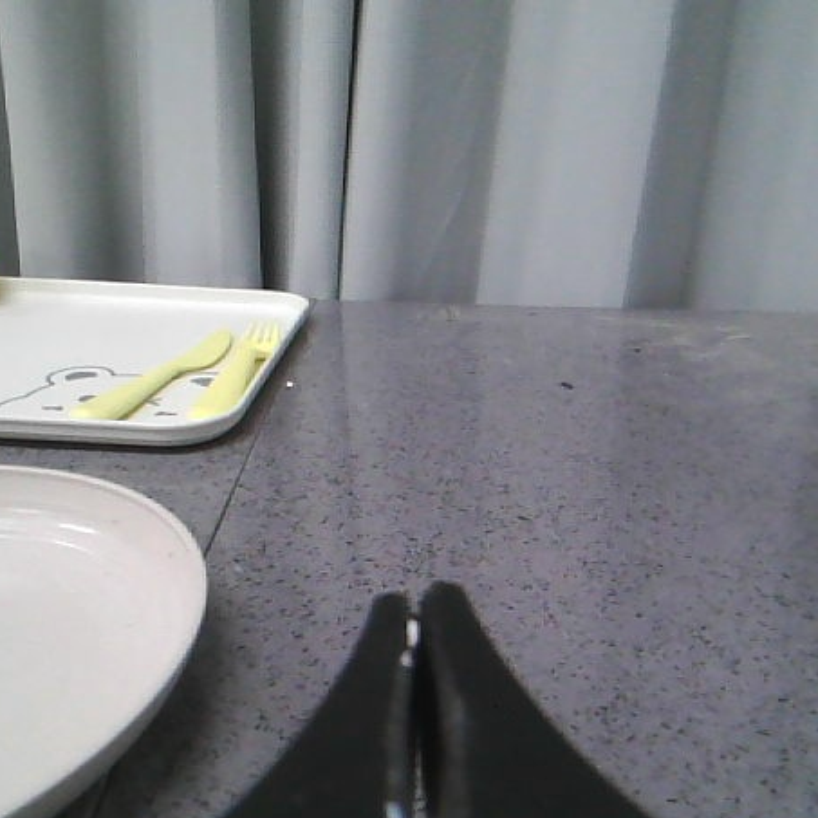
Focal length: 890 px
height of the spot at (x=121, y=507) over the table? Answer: About 25 mm.
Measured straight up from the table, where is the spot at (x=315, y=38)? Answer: About 188 mm.
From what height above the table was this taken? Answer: About 173 mm.
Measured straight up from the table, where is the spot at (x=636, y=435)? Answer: About 0 mm.
